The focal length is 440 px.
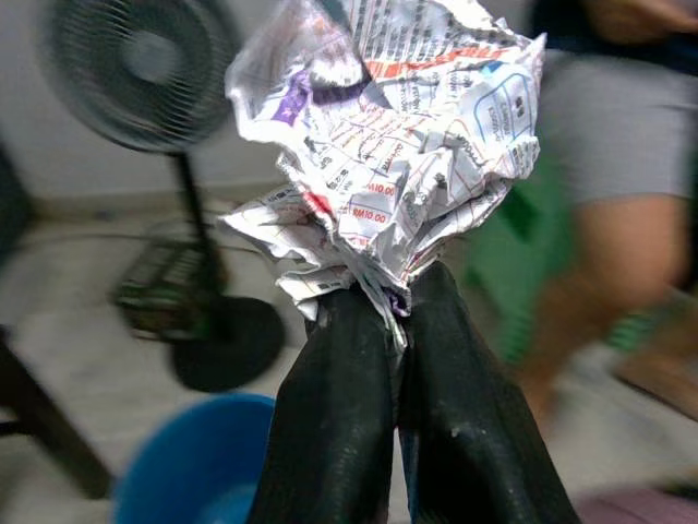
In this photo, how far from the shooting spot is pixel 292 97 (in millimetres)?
100

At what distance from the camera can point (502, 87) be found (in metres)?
0.095

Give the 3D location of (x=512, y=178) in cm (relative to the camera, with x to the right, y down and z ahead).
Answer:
(3.4, -1.7, 9.3)

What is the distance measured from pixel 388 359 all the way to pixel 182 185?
802mm

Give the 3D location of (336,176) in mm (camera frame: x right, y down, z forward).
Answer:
(-3, -16, 87)

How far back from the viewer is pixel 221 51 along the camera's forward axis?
24.28 inches

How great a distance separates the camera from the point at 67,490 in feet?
2.744

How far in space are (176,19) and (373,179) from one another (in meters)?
0.632

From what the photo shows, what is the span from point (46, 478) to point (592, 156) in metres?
1.092

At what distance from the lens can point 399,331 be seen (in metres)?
0.073

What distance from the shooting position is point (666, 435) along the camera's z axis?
885mm

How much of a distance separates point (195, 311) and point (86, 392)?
0.888 ft

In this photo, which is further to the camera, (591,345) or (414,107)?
(591,345)

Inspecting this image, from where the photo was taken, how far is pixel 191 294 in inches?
38.98

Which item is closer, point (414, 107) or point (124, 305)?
point (414, 107)

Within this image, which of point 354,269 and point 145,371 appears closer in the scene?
point 354,269

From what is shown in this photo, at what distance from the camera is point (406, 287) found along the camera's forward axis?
0.075 meters
